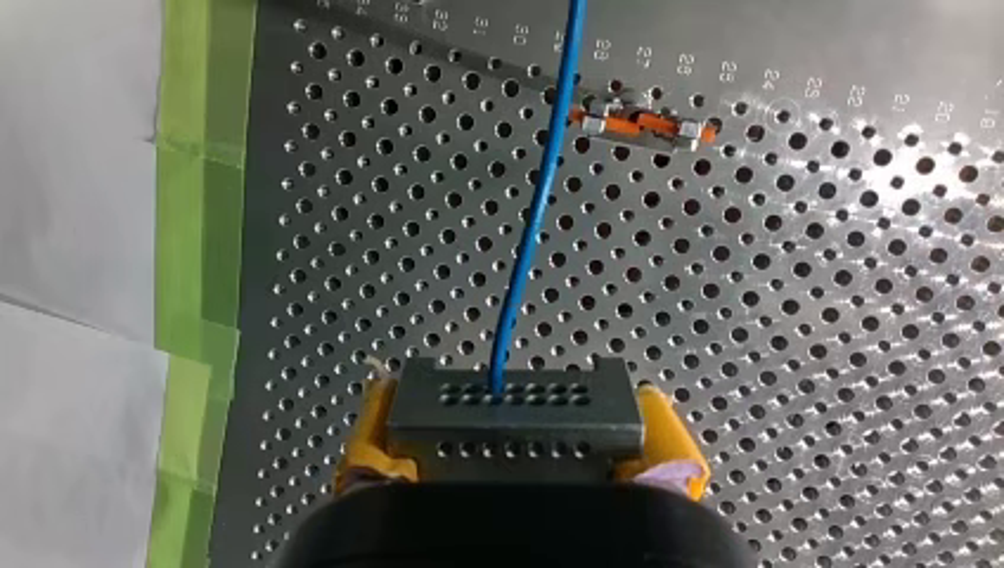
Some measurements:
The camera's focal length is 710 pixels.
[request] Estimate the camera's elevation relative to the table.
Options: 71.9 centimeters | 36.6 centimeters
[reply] 36.6 centimeters
